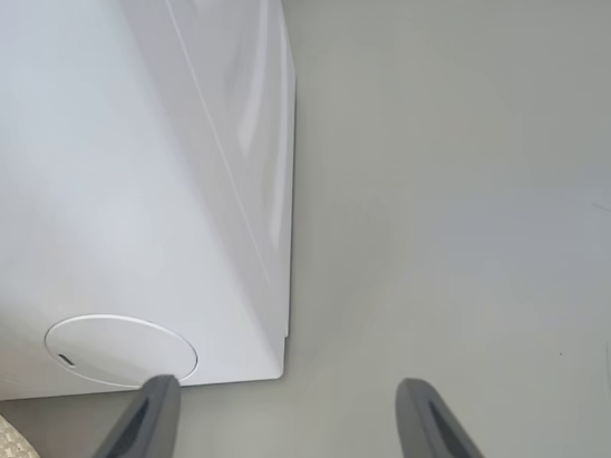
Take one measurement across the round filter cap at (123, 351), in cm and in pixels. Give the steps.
Physical size ≈ 10.6 cm
Edge pixels: (44, 338), (196, 363)
Apparent size = sqrt((196 - 44)^2 + (363 - 338)^2) = 154 px
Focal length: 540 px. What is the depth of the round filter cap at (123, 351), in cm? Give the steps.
Depth = focal length * physical size / apparent size = 540 * 10.6 / 154 = 37.2 cm
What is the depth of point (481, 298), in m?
0.437
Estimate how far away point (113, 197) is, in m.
0.260
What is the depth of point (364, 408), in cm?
41.1
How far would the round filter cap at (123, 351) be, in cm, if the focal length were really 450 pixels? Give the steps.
Depth = focal length * physical size / apparent size = 450 * 10.6 / 154 = 31.0 cm
